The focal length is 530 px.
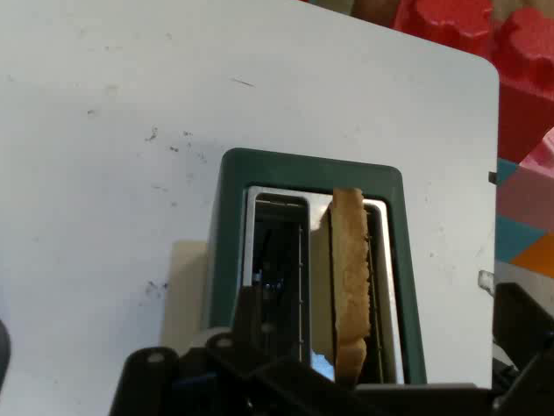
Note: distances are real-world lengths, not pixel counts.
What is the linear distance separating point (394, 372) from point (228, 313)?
0.316ft

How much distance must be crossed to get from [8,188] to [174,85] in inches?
7.73

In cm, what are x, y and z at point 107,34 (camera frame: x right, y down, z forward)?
(-18.7, -19.1, 59.0)

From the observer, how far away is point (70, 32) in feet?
1.91

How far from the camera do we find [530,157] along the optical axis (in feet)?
3.06

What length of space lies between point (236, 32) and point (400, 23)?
1.061 feet

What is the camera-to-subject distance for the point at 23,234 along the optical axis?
45.7 cm

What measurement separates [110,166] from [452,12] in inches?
22.67

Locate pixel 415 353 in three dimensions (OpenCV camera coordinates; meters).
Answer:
(0.078, 0.081, 0.298)

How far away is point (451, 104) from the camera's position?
24.79 inches

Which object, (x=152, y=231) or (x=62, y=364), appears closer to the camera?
(x=62, y=364)

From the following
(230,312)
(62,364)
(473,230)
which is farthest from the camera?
(473,230)

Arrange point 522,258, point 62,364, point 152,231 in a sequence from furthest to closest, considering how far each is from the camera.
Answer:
point 522,258 > point 152,231 > point 62,364

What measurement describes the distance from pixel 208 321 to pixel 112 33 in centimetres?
41.7

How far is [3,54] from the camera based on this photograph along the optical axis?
55.1 centimetres

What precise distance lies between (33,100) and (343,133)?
317 millimetres

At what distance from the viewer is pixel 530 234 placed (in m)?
1.07

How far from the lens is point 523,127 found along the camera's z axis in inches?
33.76

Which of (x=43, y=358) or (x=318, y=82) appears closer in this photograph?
(x=43, y=358)

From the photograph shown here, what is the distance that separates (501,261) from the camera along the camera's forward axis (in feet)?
3.87

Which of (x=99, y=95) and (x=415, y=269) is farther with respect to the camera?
(x=99, y=95)

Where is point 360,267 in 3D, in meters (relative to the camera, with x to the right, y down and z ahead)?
(0.042, 0.029, 0.263)

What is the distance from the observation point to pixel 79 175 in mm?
496
